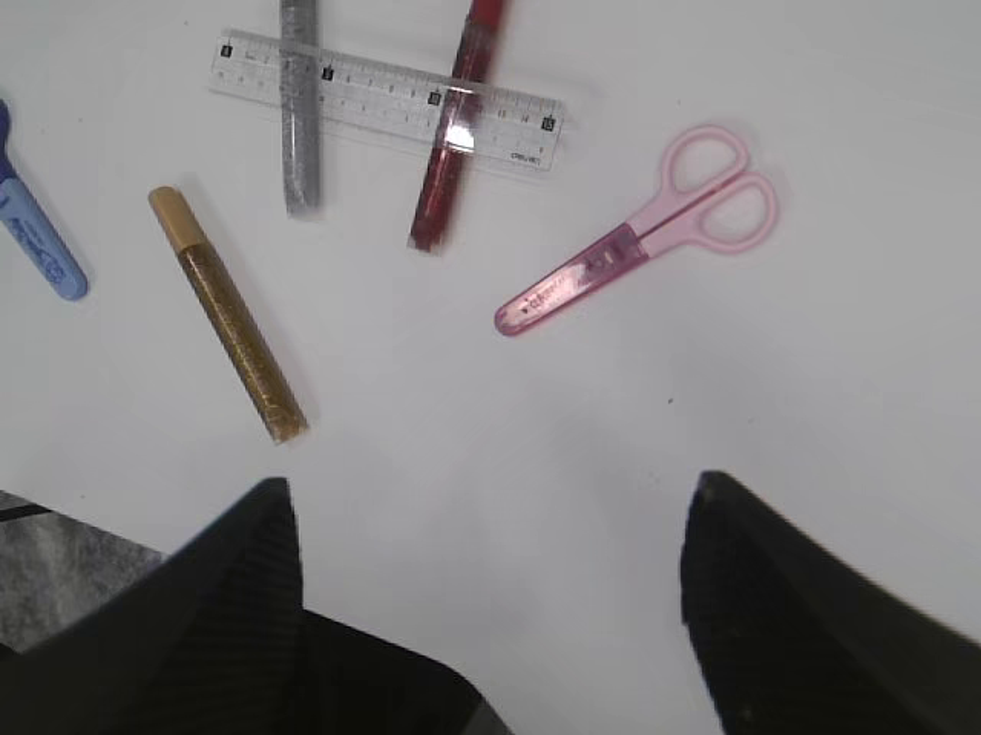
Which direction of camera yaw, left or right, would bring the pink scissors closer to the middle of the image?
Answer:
right
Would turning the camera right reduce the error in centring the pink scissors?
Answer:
yes
